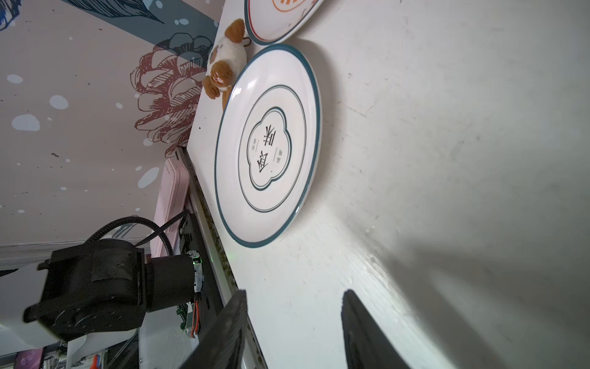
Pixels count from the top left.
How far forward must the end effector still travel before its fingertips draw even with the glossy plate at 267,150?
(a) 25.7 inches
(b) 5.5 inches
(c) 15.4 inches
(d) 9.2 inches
b
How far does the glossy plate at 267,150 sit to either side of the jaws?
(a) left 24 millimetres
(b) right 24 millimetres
a
